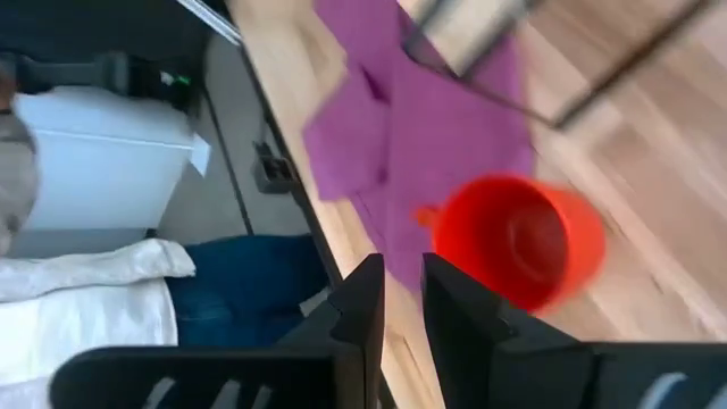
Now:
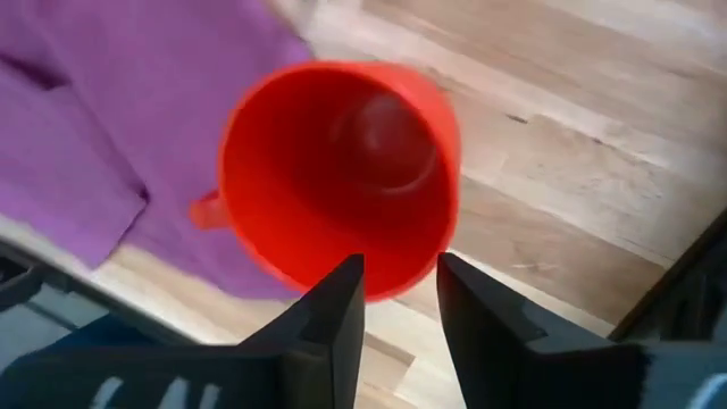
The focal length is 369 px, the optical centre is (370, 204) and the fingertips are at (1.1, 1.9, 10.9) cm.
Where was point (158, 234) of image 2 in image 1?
[371, 206]
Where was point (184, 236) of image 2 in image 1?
[387, 218]
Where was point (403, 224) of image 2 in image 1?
[523, 292]
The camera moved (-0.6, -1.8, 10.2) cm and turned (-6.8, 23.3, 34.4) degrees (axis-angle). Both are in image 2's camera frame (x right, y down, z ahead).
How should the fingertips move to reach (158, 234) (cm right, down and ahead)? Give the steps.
Same point in image 1: (371, 206)
Lens distortion: small
Corrected for the turn = (371, 206) rotated by (6.8, -23.3, -34.4) degrees = (209, 209)
Shift in x = 209 - 158 = 51 px
Pixels from centre = 209 - 370 = -161 px
Depth = (focal length * move right - pixels from centre * move ahead) / shift = (369 * (-0.6) - (-161) * 10.2) / 51 = (-221.4 - (-1642.2)) / 51 = 1420.8 / 51 = 27.9 cm
Right of the camera = (x - centre x) * depth / focal length = (158 - 370) * 27.9 / 369 = -16.0 cm
Down from the camera = (y - centre y) * depth / focal length = (234 - 204) * 27.9 / 369 = 2.3 cm
From the fingertips = (right, down, depth) - fingertips = (-16.0, 2.3, 27.9) - (1.1, 1.9, 10.9) = (-17.1, 0.4, 17.0) cm
Is that point where the fingertips would close? no
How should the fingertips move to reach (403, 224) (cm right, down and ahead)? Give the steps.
Same point in image 1: (523, 292)
Lens distortion: small
Corrected for the turn = (523, 292) rotated by (6.8, -23.3, -34.4) degrees = (380, 193)
Shift in y = 193 - 224 = -31 px
Pixels from centre = 193 - 204 = -11 px
Depth = (focal length * move down - pixels from centre * move ahead) / shift = (369 * (-1.8) - (-11) * 10.2) / (-31) = (-664.2 - (-112.2)) / (-31) = -552 / (-31) = 17.8 cm
Right of the camera = (x - centre x) * depth / focal length = (403 - 370) * 17.8 / 369 = 1.6 cm
Down from the camera = (y - centre y) * depth / focal length = (224 - 204) * 17.8 / 369 = 1.0 cm
From the fingertips = (right, down, depth) - fingertips = (1.6, 1.0, 17.8) - (1.1, 1.9, 10.9) = (0.5, -0.9, 6.9) cm
Is that point where the fingertips would close? no
